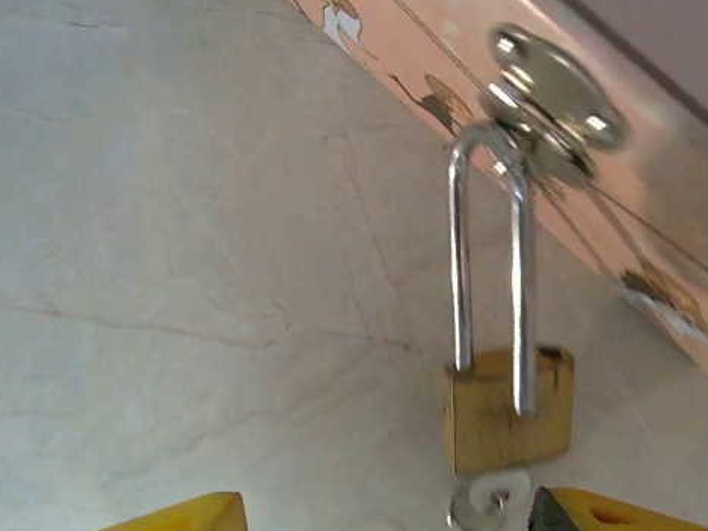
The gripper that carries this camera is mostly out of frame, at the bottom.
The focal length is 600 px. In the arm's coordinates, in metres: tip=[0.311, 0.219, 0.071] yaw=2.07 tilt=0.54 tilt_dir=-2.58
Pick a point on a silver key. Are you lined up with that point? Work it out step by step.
Silver key: pixel (486, 503)
Where the gripper would land: (398, 455)
Gap right in the image: about 0.022 m
Gap up in the image: about -0.012 m
Image right, in the arm's axes = (cos(yaw), sin(yaw)) = (cos(2.07), sin(2.07)) = (-0.479, 0.878)
Image up, in the arm's axes = (-sin(yaw), cos(yaw)) = (-0.878, -0.479)
Move = gap right * image right + gap up * image up = 0.022 * (-0.479, 0.878) + (-0.012) * (-0.878, -0.479) = (0.000, 0.025) m
New position = tip + move = (0.311, 0.219) + (0.000, 0.025) = (0.311, 0.244) m
Distance to move = sqrt(0.000^2 + 0.025^2) = 0.025 m
Lined up (within 0.02 m)? 0.025 >= 0.02, so no
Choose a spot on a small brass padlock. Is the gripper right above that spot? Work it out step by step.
Small brass padlock: pixel (509, 412)
Where the gripper would land: (398, 455)
Gap right in the image: about 0.025 m
Gap up in the image: about 0.013 m
Image right, in the arm's axes = (cos(yaw), sin(yaw)) = (cos(2.07), sin(2.07)) = (-0.479, 0.878)
Image up, in the arm's axes = (-sin(yaw), cos(yaw)) = (-0.878, -0.479)
Move = gap right * image right + gap up * image up = 0.025 * (-0.479, 0.878) + 0.013 * (-0.878, -0.479) = (-0.023, 0.016) m
New position = tip + move = (0.311, 0.219) + (-0.023, 0.016) = (0.288, 0.235) m
Distance to move = sqrt((-0.023)^2 + 0.016^2) = 0.028 m
Lined up (within 0.02 m)? 0.028 >= 0.02, so no
